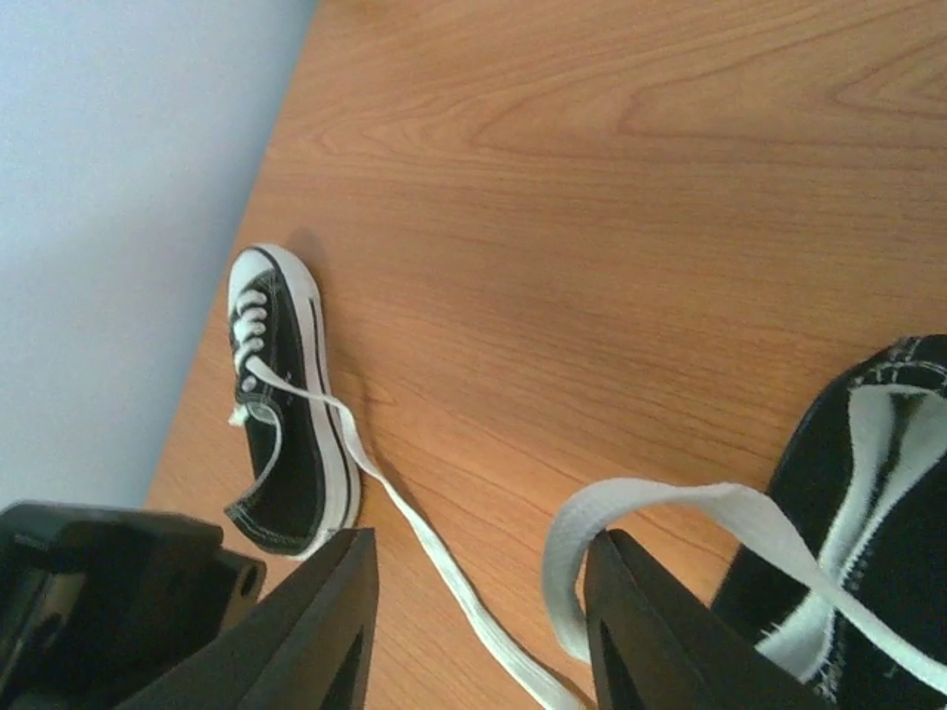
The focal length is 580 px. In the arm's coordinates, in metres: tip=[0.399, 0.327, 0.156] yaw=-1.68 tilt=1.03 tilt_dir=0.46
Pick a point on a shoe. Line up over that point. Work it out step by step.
Shoe: at (304, 496)
Spot straight below the gripper: (734, 565)
Gap right in the picture ≈ -0.228 m
Gap up in the picture ≈ 0.036 m
Picture right, in the arm's axes = (cos(yaw), sin(yaw)) = (cos(-1.68), sin(-1.68)) = (-0.109, -0.994)
Picture up, in the arm's axes = (-sin(yaw), cos(yaw)) = (0.994, -0.109)
Move = gap right * picture right + gap up * picture up = -0.228 * (-0.109, -0.994) + 0.036 * (0.994, -0.109) = (0.061, 0.223) m
Goal = tip + move = (0.399, 0.327) + (0.061, 0.223) = (0.460, 0.550) m
Length of the move = sqrt(0.061^2 + 0.223^2) = 0.231 m
Lined up before the move (within 0.02 m)? 0.231 >= 0.02, so no
